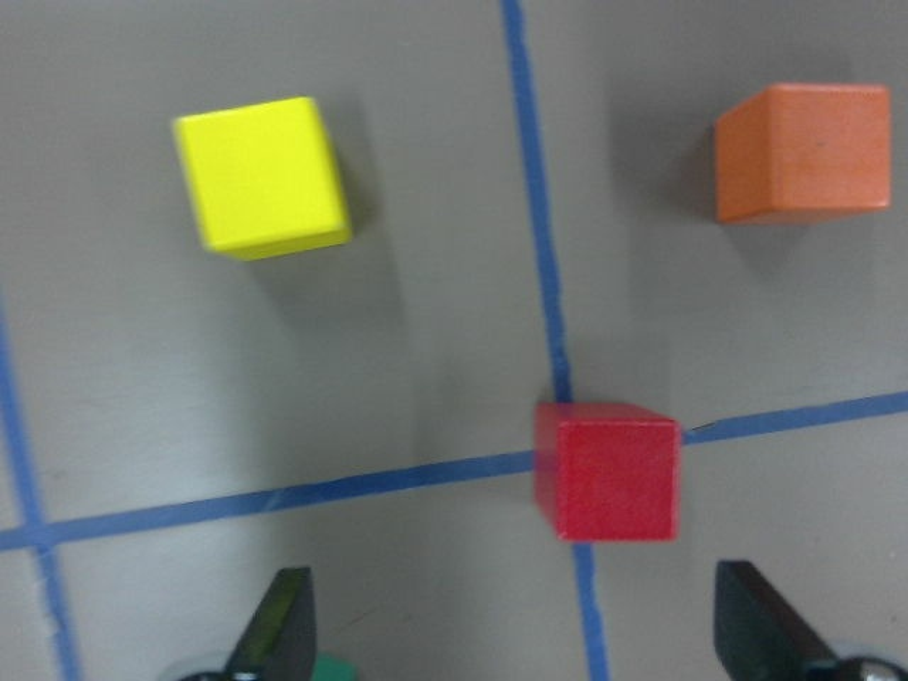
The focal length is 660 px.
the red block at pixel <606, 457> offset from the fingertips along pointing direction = 128mm
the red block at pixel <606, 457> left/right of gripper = right
